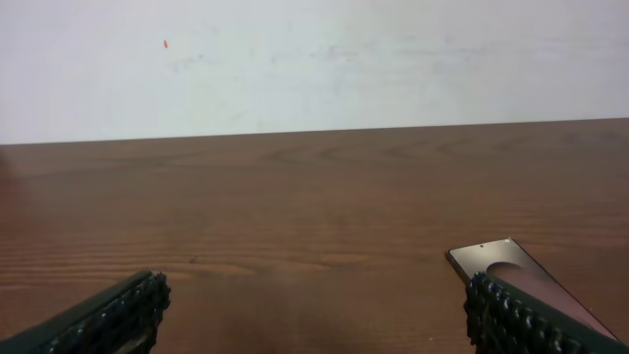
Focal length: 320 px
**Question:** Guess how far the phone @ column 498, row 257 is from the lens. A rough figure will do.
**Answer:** 33 cm.

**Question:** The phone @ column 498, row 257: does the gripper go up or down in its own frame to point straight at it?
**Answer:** Down.

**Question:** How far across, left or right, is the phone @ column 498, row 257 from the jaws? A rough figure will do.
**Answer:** Right 19 cm.

